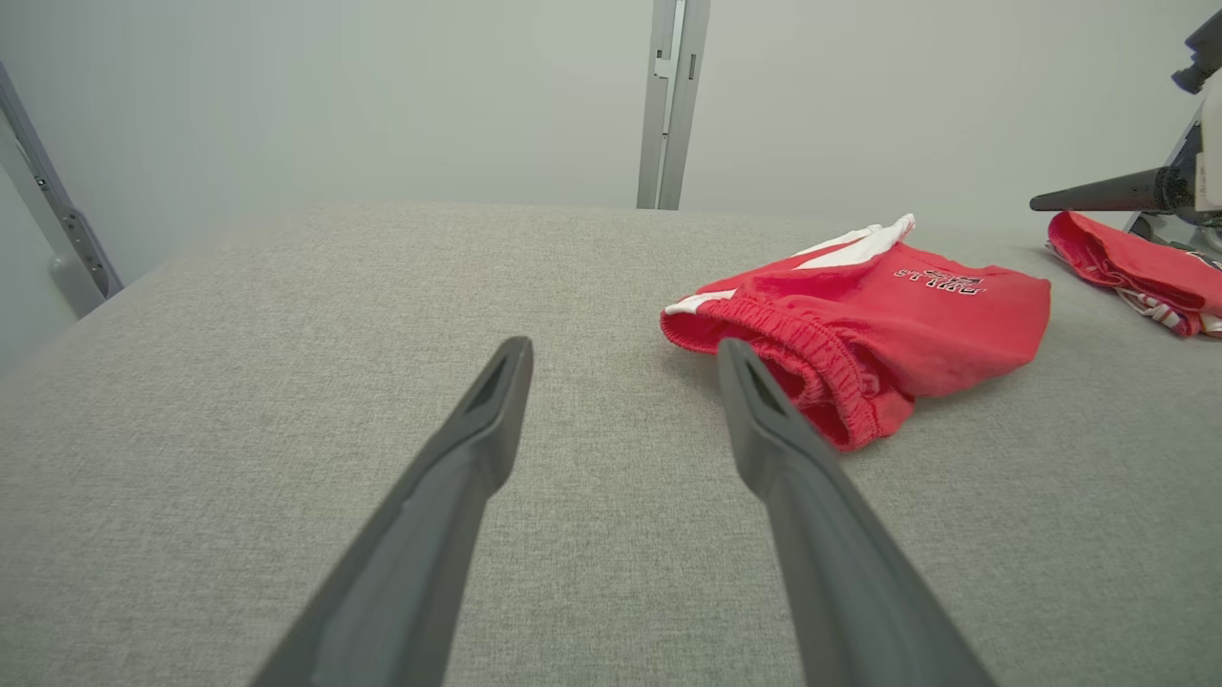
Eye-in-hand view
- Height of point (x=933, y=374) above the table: 3.6 centimetres
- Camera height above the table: 20.4 centimetres
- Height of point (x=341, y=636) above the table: 14.4 centimetres
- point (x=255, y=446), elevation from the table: 0.0 centimetres
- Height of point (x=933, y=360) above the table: 4.4 centimetres
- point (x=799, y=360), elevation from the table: 4.6 centimetres
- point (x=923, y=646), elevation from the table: 14.6 centimetres
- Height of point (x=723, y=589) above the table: 0.0 centimetres
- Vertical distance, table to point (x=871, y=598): 14.4 centimetres
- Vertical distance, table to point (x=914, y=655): 14.6 centimetres
